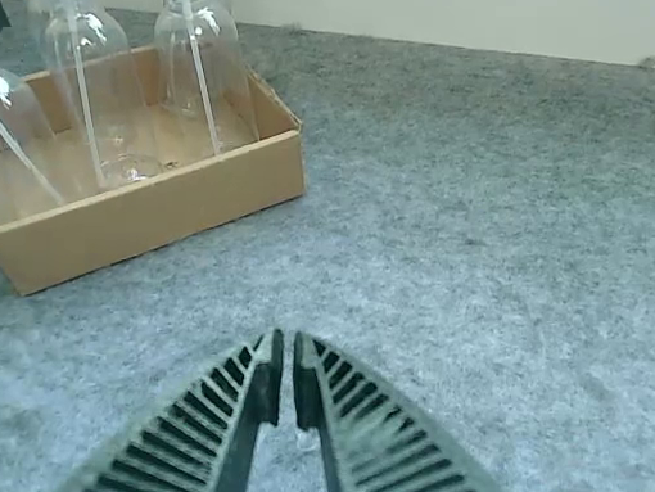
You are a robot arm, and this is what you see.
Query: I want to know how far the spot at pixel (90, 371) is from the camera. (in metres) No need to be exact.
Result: ~0.24 m
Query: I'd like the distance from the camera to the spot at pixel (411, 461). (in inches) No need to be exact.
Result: ~3 in
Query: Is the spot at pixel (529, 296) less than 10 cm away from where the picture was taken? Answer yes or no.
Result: no
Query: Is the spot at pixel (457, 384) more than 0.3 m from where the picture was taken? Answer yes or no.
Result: no
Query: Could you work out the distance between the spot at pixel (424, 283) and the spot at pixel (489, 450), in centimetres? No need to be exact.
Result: ~8 cm
